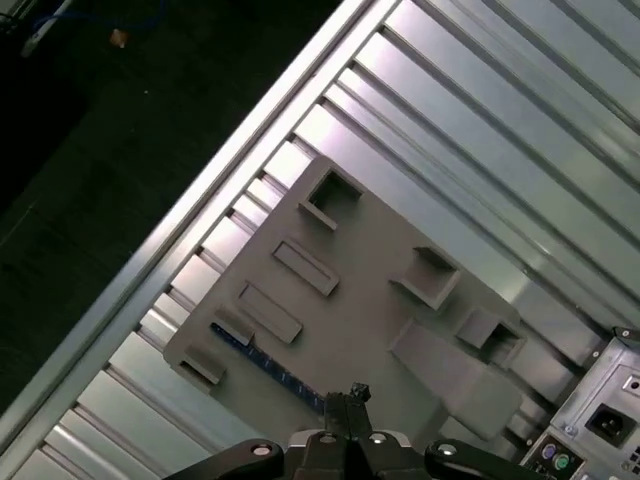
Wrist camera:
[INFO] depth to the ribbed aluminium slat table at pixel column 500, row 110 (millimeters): 333
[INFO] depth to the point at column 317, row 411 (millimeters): 311
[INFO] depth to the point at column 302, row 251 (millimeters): 306
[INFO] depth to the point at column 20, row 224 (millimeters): 1077
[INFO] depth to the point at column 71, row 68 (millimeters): 1091
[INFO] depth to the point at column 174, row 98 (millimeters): 1103
